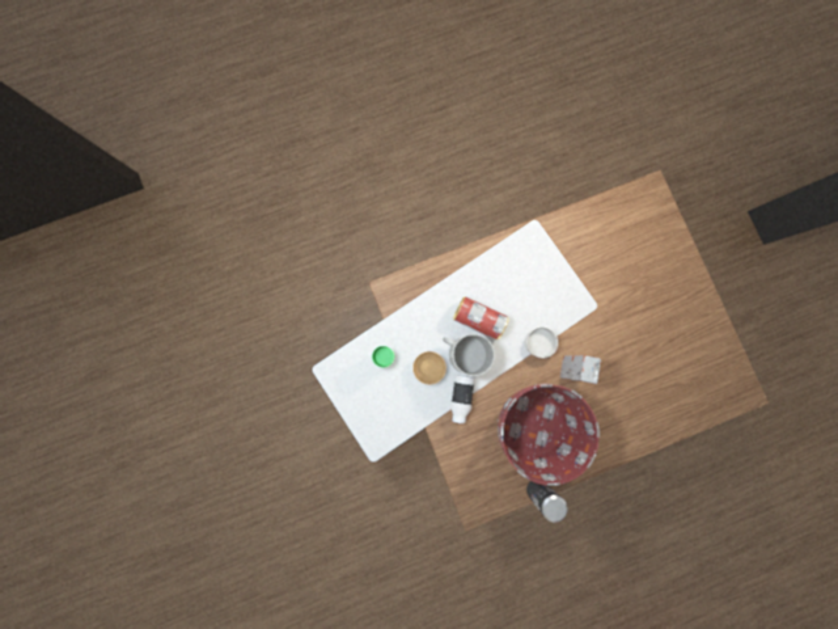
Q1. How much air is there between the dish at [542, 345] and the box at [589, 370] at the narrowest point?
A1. 32 mm

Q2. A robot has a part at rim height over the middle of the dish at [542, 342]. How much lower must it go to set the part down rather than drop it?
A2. 27 mm

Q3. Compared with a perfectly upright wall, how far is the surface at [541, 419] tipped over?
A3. 90°

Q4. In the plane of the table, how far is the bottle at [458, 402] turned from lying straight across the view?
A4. 81°

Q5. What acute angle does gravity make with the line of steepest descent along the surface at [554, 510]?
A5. 90°

